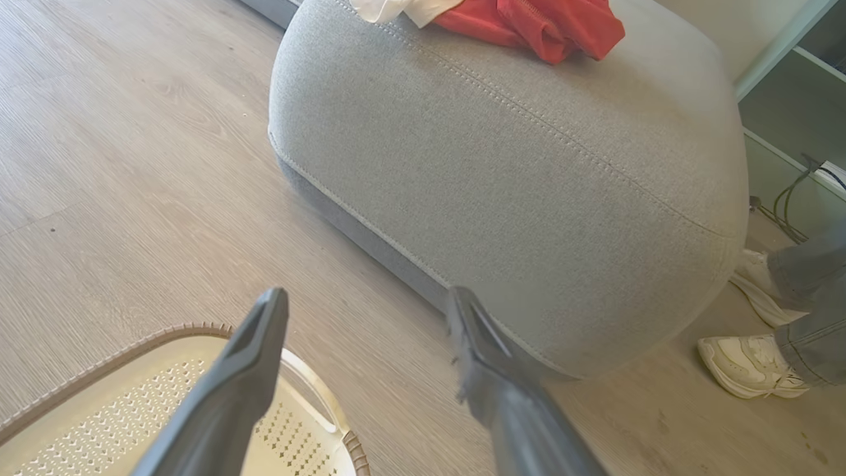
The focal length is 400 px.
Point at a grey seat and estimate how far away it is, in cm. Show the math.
Position in the image: (513, 173)
Opposite edges: (295, 15), (736, 260)
Apparent size = sqrt((736 - 295)**2 + (260 - 15)**2) = 504 px
Physical size ~ 53.0 cm
Distance = focal length * physical size / apparent size = 400 * 53.0 / 504 = 42.1 cm
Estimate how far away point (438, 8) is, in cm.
38.0
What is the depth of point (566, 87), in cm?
38.9
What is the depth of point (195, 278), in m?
0.547
